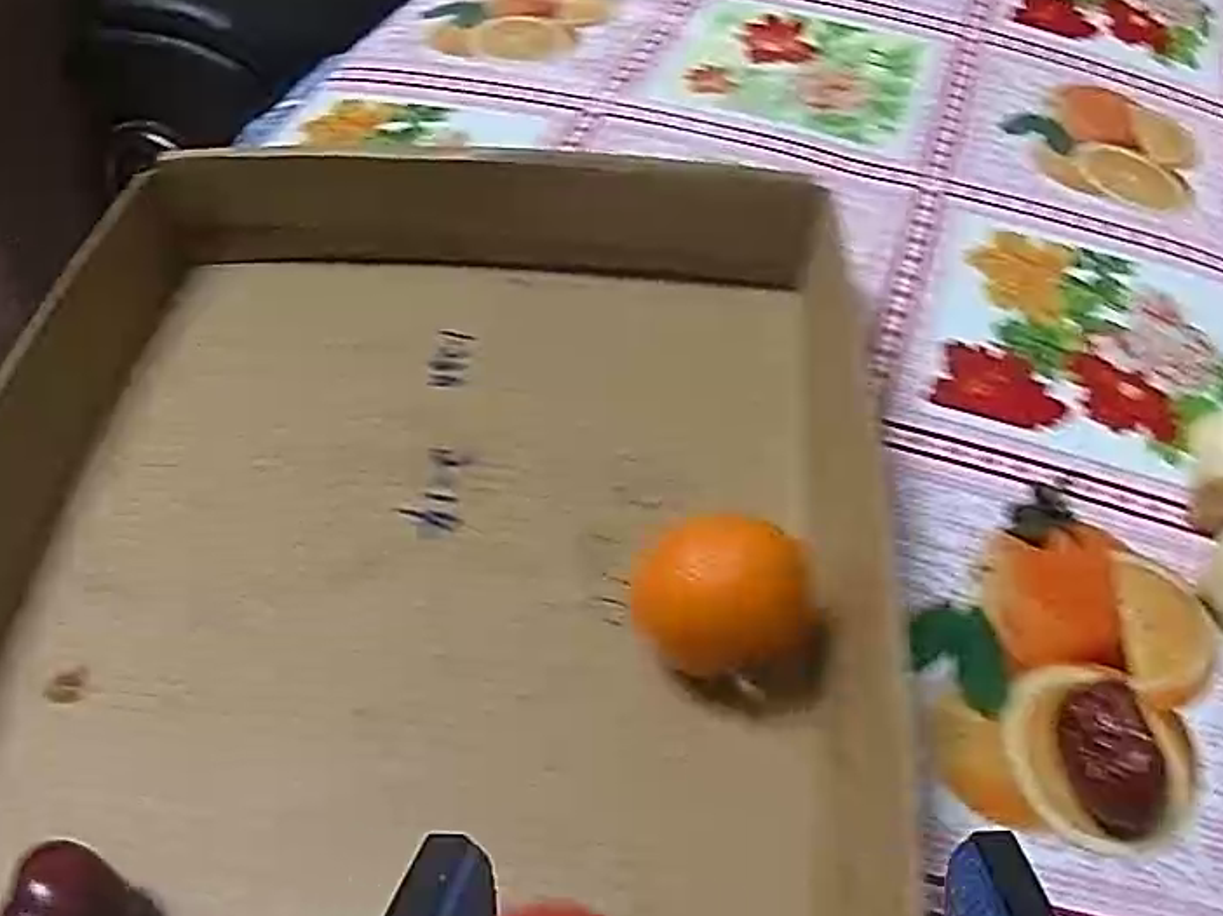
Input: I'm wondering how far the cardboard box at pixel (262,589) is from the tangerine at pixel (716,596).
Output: About 10.7 centimeters, straight-line.
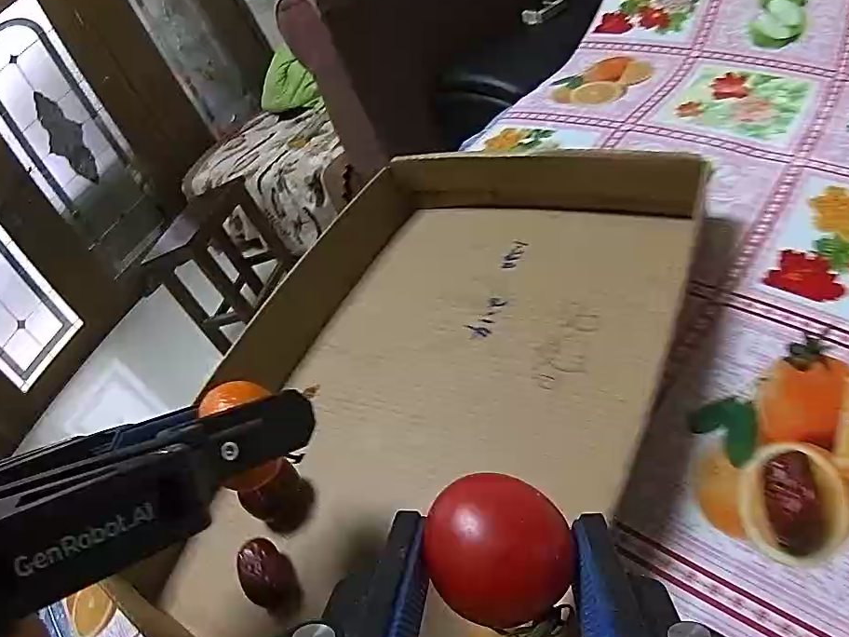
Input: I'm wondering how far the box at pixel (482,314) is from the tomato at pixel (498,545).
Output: About 19.2 centimeters, straight-line.
